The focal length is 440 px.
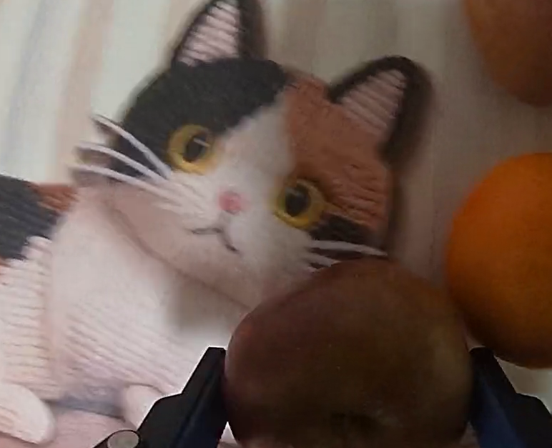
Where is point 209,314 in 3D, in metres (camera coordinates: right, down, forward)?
(-0.022, 0.029, 0.141)

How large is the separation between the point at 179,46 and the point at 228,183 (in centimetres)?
5.3

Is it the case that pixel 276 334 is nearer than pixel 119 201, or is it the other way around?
pixel 276 334

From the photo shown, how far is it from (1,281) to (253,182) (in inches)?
4.32

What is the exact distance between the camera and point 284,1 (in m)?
0.14

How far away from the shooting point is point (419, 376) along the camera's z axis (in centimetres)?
8.4

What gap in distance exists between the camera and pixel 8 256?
0.490 feet

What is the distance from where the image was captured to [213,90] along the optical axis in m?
0.14

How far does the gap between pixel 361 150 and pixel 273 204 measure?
0.03 m

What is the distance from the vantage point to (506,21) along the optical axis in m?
0.09

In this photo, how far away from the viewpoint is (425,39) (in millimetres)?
137

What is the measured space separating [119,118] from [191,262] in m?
0.06

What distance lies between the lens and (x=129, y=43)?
0.15 metres

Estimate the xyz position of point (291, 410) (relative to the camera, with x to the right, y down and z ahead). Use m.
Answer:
(0.002, 0.039, 0.087)

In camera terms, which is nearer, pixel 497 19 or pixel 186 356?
pixel 497 19

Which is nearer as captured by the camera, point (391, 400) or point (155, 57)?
point (391, 400)

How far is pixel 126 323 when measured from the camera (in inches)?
5.65

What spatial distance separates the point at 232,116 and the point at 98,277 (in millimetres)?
72

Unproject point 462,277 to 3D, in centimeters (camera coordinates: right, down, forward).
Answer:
(4.6, 1.3, 10.1)

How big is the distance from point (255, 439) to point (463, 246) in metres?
0.07

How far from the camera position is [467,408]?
0.293 ft
